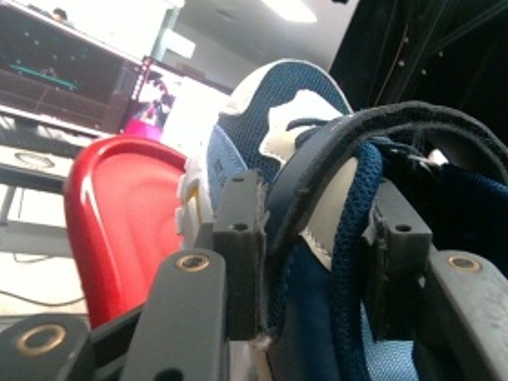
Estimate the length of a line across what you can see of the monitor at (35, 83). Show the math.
True size ≈ 36.2 cm
Edge pixels: (24, 122), (54, 21)
Size in pixels = √((54 - 24)² + (122 - 21)²) = 105 px
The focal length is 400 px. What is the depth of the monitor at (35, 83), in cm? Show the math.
Depth = focal length · true size / size in pixels = 400 · 36.2 / 105 = 137.9 cm
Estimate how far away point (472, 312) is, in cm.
6.3
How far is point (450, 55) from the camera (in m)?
1.411
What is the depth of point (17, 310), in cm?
165.0
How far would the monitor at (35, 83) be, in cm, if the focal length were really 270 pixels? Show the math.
Depth = focal length · true size / size in pixels = 270 · 36.2 / 105 = 93.1 cm
